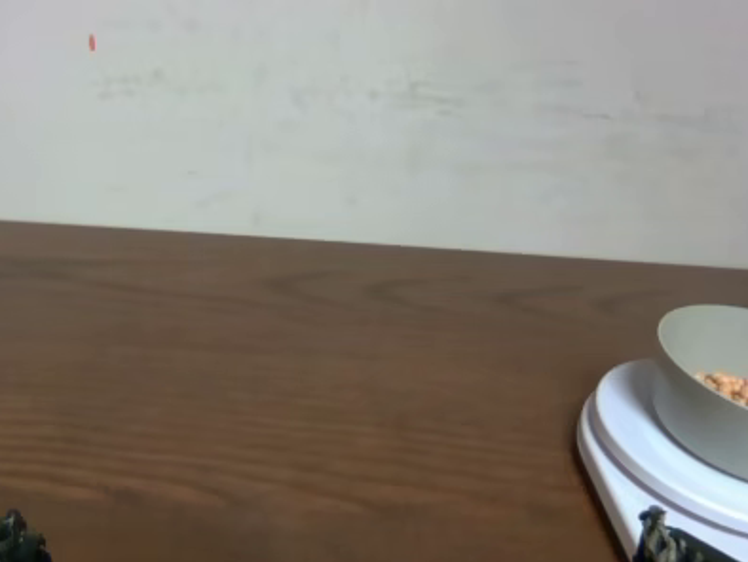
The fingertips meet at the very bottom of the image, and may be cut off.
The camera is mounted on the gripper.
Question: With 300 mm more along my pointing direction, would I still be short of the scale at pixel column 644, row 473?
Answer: no

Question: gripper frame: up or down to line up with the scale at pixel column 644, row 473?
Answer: down

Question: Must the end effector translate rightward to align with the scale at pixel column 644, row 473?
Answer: yes

